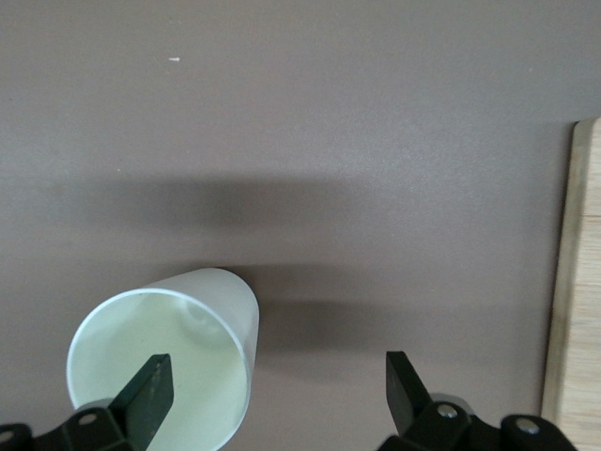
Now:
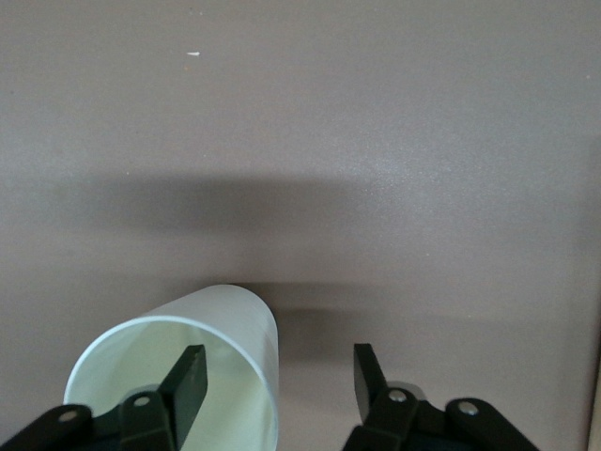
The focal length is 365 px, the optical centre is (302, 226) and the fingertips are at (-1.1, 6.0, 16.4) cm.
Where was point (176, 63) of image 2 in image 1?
[158, 68]
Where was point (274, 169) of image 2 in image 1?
[257, 165]
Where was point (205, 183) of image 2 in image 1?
[190, 177]
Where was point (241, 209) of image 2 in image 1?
[226, 201]
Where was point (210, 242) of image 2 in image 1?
[198, 232]
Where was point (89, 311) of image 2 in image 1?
[88, 296]
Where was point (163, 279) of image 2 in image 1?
[156, 265]
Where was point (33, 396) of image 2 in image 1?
[40, 376]
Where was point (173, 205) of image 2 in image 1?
[161, 198]
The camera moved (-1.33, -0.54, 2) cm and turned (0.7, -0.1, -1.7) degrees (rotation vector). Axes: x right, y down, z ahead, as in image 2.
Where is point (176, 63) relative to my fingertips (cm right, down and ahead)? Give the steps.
Match in image 1: (158, 68)
Lens distortion: small, but the point shifts too little to triangulate reliably
Depth by eye ≈ 19.0 cm
Right of the camera ≈ -6.7 cm
Down from the camera ≈ -8.6 cm
From the fingertips = (right, down, depth) - fingertips = (-6.7, -8.6, 19.0) - (-1.1, 6.0, 16.4) = (-5.6, -14.6, 2.6) cm
Would the fingertips close on that exact spot? no
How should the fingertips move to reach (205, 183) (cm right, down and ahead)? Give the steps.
Match in image 1: (190, 177)
Lens distortion: small
Without the rotation = (190, 177) rotated by (-0.7, 0.1, 1.7) degrees = (192, 178)
Parallax in x = 192 - 205 = -13 px
Pixels from centre = 192 - 302 = -110 px
Depth = (focal length × move right - pixels from centre × move ahead) / parallax = (365 × (-1.33) - (-110) × 2) / (-13) = (-485.45 - (-220)) / (-13) = -265.45 / (-13) = 20.4 cm
Right of the camera = (x - centre x) × depth / focal length = (205 - 302) × 20.4 / 365 = -5.4 cm
Down from the camera = (y - centre y) × depth / focal length = (183 - 226) × 20.4 / 365 = -2.4 cm
From the fingertips = (right, down, depth) - fingertips = (-5.4, -2.4, 20.4) - (-1.1, 6.0, 16.4) = (-4.3, -8.4, 4.0) cm
Would the fingertips close on that exact spot? no
